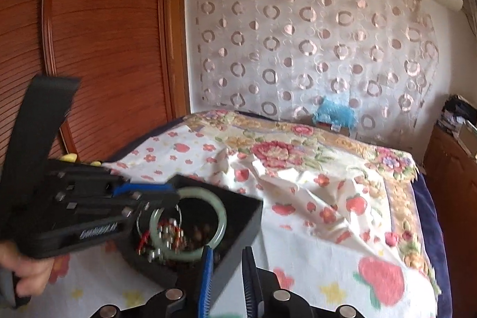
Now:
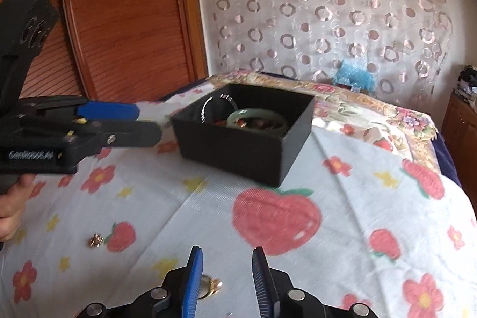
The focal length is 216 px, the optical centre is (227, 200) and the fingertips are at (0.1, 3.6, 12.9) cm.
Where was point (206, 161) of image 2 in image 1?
[142, 271]
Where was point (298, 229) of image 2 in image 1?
out of view
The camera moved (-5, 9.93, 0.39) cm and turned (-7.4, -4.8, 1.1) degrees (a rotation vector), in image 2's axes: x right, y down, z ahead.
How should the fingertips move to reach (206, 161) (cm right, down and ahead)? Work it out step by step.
In image 1: (142, 271)
Lens distortion: too large to triangulate
Depth ≈ 23.5 cm
Right of the camera = (x - centre x) * depth / focal length = (206 - 227) * 23.5 / 216 = -2.3 cm
Down from the camera = (y - centre y) * depth / focal length = (161 - 200) * 23.5 / 216 = -4.2 cm
Offset = (right, down, depth) - fingertips = (-2.3, -4.2, 23.5) - (0.1, 3.6, 12.9) = (-2.4, -7.8, 10.6) cm
Would closing now pinch that exact spot? no
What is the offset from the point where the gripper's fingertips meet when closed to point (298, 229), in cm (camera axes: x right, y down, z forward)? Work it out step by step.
In image 1: out of view, so can't triangulate
Depth ≈ 17.2 cm
Right of the camera ≈ 5.9 cm
Down from the camera ≈ 2.4 cm
Offset = (right, down, depth) - fingertips = (5.9, 2.4, 17.2) - (0.1, 3.6, 12.9) = (5.8, -1.2, 4.3) cm
Would closing now pinch that exact spot? no
